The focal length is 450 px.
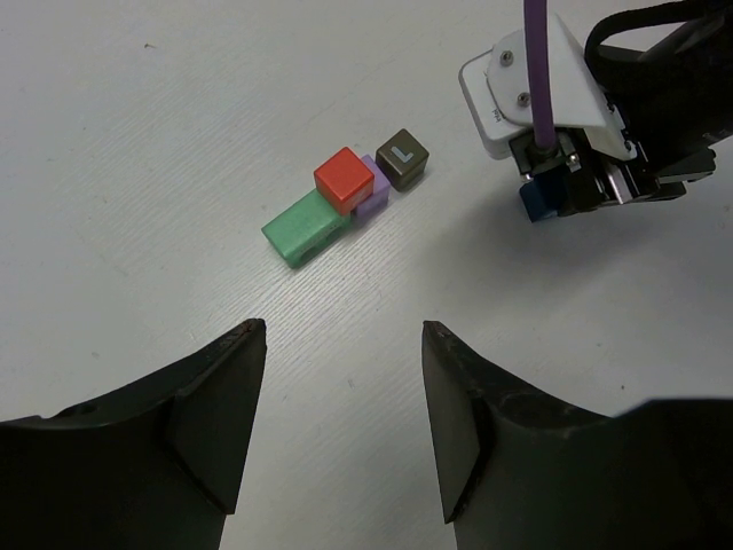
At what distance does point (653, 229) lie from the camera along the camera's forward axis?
1.157 feet

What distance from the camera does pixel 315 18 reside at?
385mm

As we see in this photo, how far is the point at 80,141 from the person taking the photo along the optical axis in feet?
1.190

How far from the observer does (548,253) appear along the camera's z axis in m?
0.348

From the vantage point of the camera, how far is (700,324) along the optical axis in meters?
0.339

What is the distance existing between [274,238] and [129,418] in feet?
0.850

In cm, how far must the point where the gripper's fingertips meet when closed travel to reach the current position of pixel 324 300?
19.2

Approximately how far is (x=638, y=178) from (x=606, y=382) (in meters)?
0.181

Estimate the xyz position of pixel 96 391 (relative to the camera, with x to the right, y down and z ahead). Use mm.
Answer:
(-191, 82, 326)

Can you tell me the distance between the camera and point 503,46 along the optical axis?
183 mm

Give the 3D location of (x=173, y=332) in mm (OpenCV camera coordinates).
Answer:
(-138, 40, 335)

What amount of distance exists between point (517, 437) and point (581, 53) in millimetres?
186

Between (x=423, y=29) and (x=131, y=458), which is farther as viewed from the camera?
(x=423, y=29)

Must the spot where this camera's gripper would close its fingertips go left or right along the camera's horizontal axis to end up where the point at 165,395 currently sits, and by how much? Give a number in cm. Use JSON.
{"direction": "left", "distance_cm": 3.0}

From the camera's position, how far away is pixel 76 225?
1.147 ft

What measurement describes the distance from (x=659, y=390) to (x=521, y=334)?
0.109 meters

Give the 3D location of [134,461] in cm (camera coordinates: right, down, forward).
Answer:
(-3.2, 2.6, 6.4)

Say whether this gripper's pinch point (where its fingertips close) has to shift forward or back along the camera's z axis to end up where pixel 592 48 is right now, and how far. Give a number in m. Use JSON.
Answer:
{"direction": "forward", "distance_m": 0.059}

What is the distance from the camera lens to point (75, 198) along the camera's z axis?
35.4 centimetres

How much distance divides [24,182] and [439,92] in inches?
13.55

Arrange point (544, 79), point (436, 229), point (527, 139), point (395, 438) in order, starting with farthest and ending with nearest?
1. point (436, 229)
2. point (395, 438)
3. point (527, 139)
4. point (544, 79)

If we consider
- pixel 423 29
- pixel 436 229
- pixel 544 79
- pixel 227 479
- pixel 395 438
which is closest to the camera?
pixel 227 479

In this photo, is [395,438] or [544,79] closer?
[544,79]

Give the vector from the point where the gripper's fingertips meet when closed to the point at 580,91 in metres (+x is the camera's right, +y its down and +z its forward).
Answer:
(0.093, -0.091, 0.025)

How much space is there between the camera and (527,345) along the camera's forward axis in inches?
13.20

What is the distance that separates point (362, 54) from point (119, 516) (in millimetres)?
389

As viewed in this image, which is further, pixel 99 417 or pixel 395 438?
pixel 395 438
